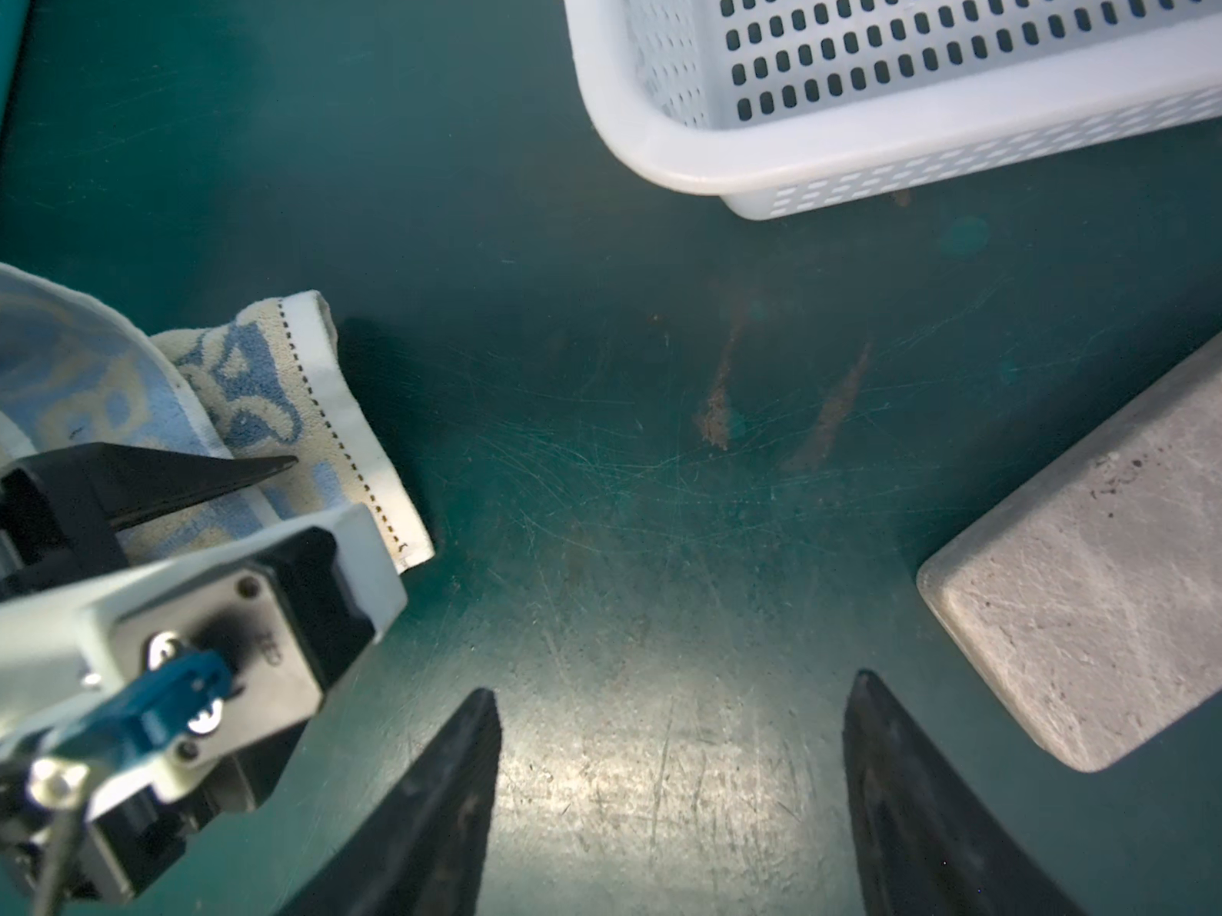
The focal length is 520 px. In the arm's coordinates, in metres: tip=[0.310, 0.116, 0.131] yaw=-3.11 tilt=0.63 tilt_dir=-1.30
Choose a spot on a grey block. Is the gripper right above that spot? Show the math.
Grey block: at (1170, 521)
Going straight down, the gripper lands at: (693, 594)
Gap right in the image ≈ 0.147 m
Gap up in the image ≈ 0.028 m
Image right, in the arm's axes = (cos(yaw), sin(yaw)) = (cos(-3.11), sin(-3.11)) = (-1.000, -0.032)
Image up, in the arm's axes = (-sin(yaw), cos(yaw)) = (0.032, -1.000)
Move = gap right × image right + gap up × image up = 0.147 × (-1.000, -0.032) + 0.028 × (0.032, -1.000) = (-0.146, -0.033) m
Goal = tip + move = (0.310, 0.116) + (-0.146, -0.033) = (0.164, 0.083) m
Distance to move = √((-0.146)² + (-0.033)²) = 0.150 m
Lined up (within 0.02 m)? 0.150 ≥ 0.02, so no
